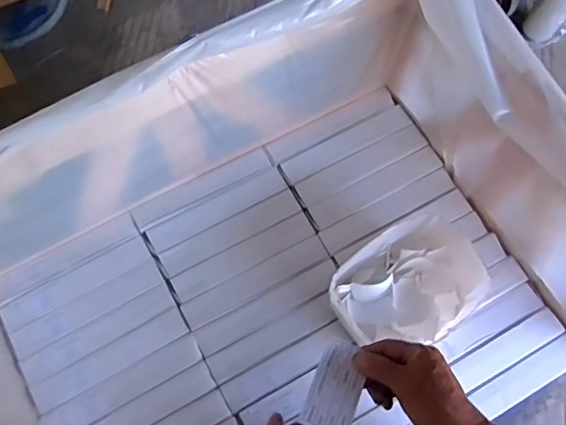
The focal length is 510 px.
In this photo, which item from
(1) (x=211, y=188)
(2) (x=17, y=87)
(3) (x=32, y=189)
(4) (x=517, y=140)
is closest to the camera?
(4) (x=517, y=140)

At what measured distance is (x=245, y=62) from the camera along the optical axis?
918 millimetres

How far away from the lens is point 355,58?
1.063 m

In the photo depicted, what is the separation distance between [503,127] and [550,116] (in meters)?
0.069

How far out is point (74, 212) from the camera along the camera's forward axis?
1027mm

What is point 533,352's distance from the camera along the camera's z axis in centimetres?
95.3

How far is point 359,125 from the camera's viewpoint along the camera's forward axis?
3.862 ft

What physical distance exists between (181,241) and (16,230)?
30.9cm

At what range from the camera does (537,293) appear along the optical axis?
101.0cm

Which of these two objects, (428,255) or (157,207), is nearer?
(428,255)

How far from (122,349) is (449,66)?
799 millimetres

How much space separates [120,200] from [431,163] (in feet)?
2.206

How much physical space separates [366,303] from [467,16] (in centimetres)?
49.4

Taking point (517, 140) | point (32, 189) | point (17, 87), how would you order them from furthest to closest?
point (17, 87) → point (32, 189) → point (517, 140)

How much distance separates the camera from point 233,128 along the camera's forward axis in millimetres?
1029

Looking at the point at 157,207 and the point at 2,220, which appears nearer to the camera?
the point at 2,220

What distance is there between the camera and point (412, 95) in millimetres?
1104

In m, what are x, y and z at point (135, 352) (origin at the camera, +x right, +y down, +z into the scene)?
(-0.286, 0.274, 0.971)

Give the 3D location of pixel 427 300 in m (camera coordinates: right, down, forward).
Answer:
(0.259, 0.159, 0.891)

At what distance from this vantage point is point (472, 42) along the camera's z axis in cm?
83.1

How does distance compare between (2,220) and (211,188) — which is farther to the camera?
(211,188)

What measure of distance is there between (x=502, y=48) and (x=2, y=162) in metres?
0.810

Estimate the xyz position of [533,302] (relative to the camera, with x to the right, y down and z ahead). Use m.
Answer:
(0.507, 0.182, 1.000)
